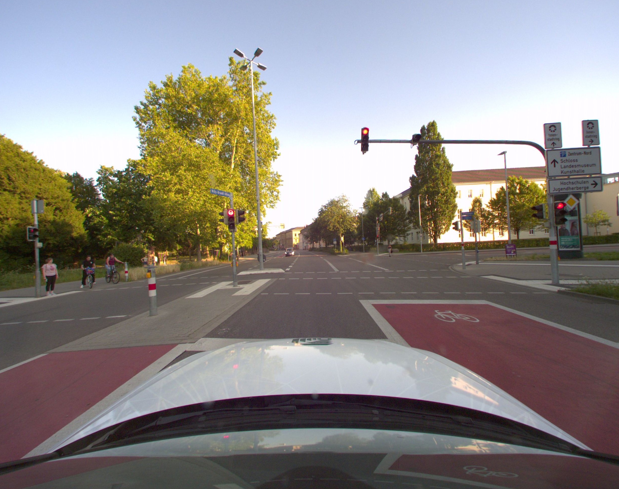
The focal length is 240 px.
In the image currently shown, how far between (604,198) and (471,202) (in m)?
24.4

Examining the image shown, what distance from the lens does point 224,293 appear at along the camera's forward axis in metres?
8.53

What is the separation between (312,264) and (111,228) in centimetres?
4004

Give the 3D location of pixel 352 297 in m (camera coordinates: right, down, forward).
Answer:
(1.29, 1.56, 7.33)

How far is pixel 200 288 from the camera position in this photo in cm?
1055

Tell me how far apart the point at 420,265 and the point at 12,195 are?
134 feet

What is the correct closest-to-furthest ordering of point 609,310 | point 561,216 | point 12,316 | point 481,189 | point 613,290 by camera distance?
point 609,310 → point 613,290 → point 12,316 → point 561,216 → point 481,189

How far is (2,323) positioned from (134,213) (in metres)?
42.8

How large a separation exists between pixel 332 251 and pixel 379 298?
44.5 m

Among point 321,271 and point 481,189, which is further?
point 481,189

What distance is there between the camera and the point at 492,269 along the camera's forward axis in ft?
45.2

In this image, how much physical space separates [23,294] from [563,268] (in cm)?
2681

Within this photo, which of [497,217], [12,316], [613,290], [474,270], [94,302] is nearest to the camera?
[613,290]

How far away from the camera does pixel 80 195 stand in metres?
44.4

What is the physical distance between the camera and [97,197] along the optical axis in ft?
159

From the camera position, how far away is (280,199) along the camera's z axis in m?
42.7

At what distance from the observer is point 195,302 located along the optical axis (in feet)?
24.3

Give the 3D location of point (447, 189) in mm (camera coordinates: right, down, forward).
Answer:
(21283, -8324, 37786)

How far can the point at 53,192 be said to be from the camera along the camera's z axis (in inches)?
1131

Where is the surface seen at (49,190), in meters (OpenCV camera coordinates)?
(-28.96, -5.89, 27.18)

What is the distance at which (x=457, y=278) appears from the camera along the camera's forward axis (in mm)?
11084

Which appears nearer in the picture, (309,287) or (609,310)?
(609,310)

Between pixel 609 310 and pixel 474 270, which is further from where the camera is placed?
pixel 474 270
